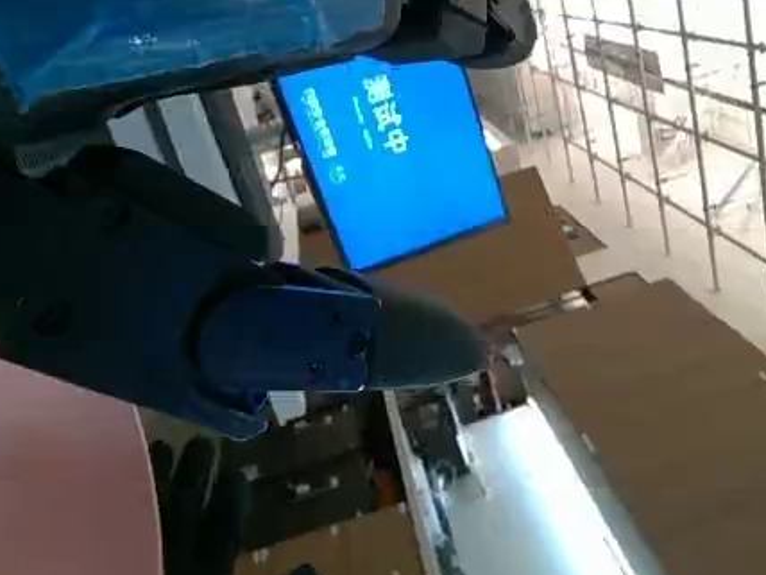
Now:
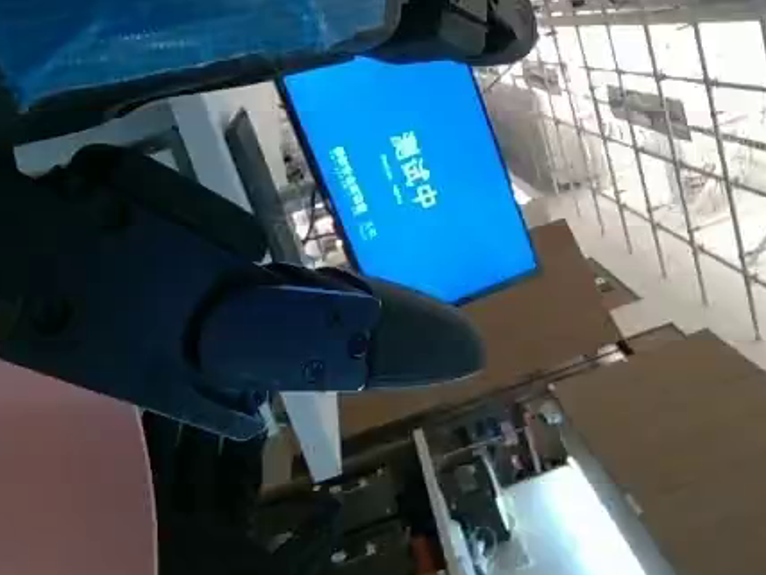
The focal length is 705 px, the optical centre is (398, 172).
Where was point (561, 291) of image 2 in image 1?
[528, 237]
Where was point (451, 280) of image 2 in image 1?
[422, 226]
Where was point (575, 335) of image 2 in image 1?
[540, 281]
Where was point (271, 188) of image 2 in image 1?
[239, 129]
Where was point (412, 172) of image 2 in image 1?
[384, 117]
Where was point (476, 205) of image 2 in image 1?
[448, 151]
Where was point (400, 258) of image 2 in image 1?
[369, 203]
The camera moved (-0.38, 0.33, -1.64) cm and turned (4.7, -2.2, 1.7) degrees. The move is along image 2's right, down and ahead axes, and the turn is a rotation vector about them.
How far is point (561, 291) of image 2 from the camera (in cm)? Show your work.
Same point in image 1: (528, 237)
Lens distortion: small
With the camera's turn undone = (528, 237) rotated by (-4.7, 2.2, -1.7) degrees = (561, 292)
Disparity in y = 292 − 291 = 1 px, too small to triangulate
Depth by eye ≈ 363.8 cm
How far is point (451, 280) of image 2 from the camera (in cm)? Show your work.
Same point in image 1: (422, 226)
Lens distortion: small
With the camera's turn undone = (422, 226) rotated by (-4.7, 2.2, -1.7) degrees = (452, 284)
Disparity in y = 284 − 280 = 4 px, too small to triangulate
Depth by eye ≈ 133.4 cm
